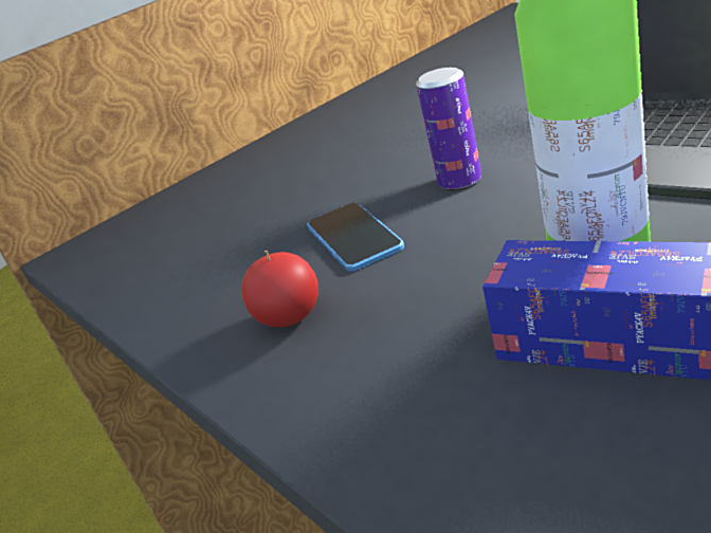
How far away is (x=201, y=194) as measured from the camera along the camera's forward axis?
1064 mm

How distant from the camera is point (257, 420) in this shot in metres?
0.60

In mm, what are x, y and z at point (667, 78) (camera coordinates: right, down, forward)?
(376, -227, 888)

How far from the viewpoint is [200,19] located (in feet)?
3.59

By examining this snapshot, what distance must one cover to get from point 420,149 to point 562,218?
400mm

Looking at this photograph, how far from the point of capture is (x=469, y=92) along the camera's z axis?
3.726 feet

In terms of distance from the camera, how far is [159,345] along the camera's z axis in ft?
2.43

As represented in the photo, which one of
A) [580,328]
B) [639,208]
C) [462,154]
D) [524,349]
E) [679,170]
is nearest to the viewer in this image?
[580,328]

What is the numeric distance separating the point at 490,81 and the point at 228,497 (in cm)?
87.8

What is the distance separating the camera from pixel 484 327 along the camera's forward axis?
63.0cm

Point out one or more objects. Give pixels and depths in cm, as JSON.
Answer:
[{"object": "box", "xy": [643, 307], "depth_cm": 50.4}, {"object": "phone", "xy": [354, 236], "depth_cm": 81.3}, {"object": "can", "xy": [449, 128], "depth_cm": 81.8}]

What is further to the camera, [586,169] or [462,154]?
[462,154]

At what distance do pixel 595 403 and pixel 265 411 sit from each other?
26.2 centimetres

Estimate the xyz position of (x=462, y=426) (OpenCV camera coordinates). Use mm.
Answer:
(79, 118, 537)

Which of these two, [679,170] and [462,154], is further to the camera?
[462,154]

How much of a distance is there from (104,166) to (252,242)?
31.6cm

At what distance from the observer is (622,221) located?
1.996 feet

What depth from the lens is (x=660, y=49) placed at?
87.9 cm
